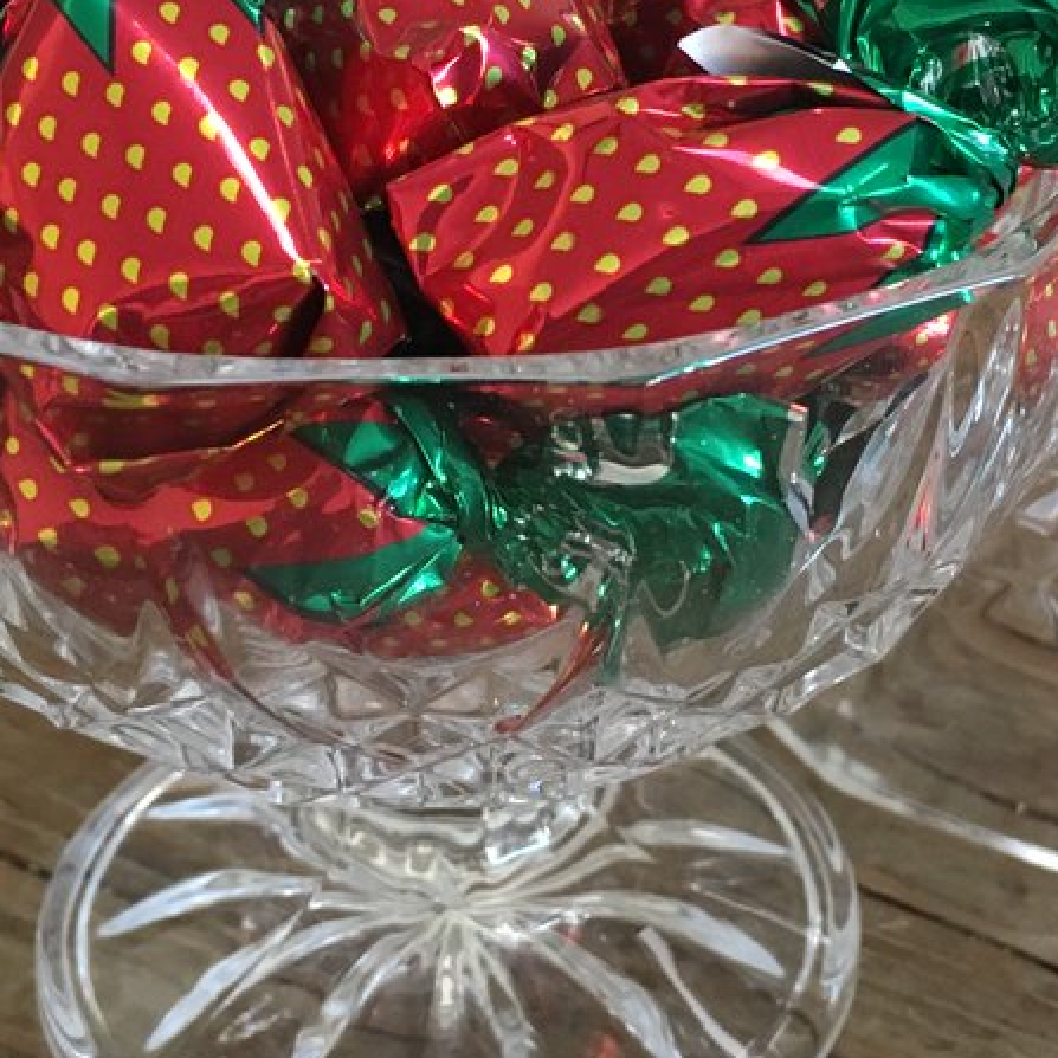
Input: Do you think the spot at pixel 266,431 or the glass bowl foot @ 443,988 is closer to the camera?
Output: spot at pixel 266,431
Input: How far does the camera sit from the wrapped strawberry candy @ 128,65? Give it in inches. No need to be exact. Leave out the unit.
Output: 10
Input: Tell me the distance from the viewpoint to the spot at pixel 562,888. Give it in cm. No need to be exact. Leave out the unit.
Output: 34
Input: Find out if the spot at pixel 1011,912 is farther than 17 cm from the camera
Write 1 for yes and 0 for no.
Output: 1
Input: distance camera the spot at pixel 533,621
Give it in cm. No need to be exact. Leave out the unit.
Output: 28
